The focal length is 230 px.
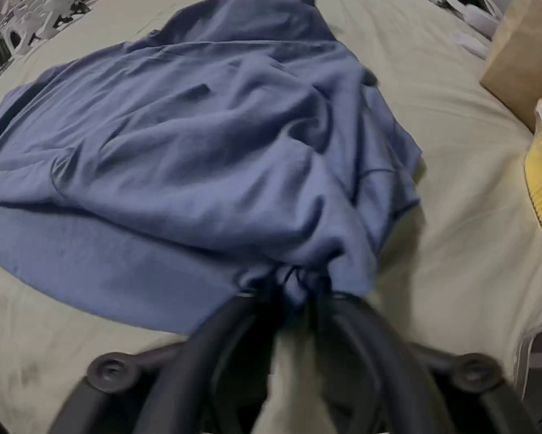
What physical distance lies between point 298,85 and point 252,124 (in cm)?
4.4

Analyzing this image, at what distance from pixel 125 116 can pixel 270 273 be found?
0.533ft

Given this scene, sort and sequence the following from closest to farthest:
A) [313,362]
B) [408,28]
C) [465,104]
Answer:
[313,362] → [465,104] → [408,28]

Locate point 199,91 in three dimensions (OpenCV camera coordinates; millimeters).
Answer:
(-58, -95, 157)

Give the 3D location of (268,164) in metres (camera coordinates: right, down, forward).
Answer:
(-0.001, -0.027, 0.120)

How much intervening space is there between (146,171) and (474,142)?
26.2cm

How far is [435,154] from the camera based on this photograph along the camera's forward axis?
14.2 cm

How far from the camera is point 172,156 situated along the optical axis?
0.129 meters

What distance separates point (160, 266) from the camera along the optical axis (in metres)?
0.120

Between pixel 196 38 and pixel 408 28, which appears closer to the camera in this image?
pixel 196 38

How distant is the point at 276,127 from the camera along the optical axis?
132mm

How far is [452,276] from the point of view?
0.357ft

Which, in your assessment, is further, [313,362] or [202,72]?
[202,72]

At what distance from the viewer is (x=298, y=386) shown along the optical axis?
0.095m

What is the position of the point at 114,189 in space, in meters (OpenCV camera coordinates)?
(-0.101, -0.014, 0.129)

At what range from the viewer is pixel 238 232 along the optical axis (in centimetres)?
11.0

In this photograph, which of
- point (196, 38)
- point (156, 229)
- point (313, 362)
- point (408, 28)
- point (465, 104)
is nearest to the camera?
point (313, 362)

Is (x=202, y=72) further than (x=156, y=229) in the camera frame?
Yes

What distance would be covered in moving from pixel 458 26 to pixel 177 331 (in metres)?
0.667

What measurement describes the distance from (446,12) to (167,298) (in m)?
0.767

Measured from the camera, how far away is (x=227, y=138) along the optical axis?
12.8cm

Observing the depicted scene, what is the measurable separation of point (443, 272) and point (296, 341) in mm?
92

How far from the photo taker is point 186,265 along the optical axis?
0.120 metres
